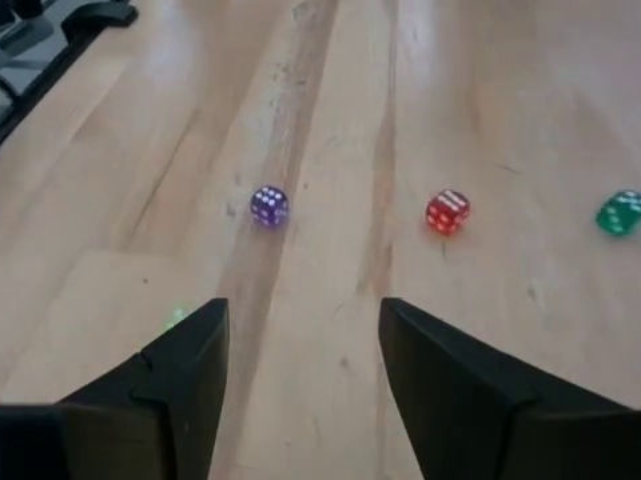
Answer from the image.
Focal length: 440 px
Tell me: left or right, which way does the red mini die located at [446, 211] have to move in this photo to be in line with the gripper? Left.
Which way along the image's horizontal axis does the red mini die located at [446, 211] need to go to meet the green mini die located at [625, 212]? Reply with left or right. Right.
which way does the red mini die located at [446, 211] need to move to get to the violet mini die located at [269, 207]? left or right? Left.
